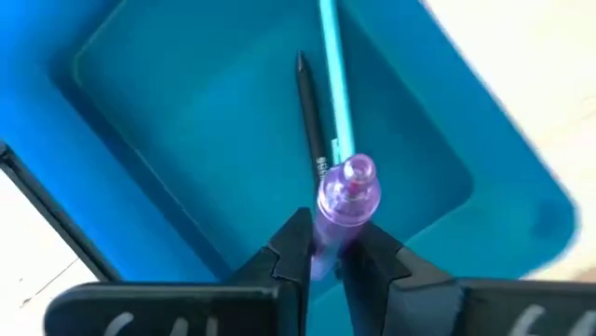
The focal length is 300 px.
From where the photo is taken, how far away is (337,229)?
0.079m

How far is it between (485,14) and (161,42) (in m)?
0.196

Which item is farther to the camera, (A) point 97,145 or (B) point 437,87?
(A) point 97,145

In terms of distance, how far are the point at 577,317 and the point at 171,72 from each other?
0.215m

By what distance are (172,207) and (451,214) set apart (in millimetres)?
185

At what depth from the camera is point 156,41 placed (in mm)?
194

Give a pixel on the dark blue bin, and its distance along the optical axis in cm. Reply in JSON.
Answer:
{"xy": [149, 140], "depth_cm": 20.8}

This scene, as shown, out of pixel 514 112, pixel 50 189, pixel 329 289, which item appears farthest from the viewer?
pixel 329 289

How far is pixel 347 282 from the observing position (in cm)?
8.9

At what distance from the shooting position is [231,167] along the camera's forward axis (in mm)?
203

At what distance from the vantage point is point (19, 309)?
0.240 metres

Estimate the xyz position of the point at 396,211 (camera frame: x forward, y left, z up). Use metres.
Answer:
(0.195, -0.062, -0.026)

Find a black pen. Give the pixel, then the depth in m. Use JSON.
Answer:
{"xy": [313, 118], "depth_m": 0.184}

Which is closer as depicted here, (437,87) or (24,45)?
(437,87)

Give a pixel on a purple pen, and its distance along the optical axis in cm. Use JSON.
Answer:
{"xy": [346, 202], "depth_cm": 7.3}

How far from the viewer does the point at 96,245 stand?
15.2 centimetres

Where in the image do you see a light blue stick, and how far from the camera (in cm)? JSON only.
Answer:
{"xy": [336, 79], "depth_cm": 17.9}

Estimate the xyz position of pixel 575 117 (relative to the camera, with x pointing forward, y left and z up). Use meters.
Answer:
(0.172, -0.159, 0.031)

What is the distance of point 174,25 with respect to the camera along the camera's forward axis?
0.626 feet

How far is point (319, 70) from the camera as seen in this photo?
0.185 metres

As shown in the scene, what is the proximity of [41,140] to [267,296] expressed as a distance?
0.191 m
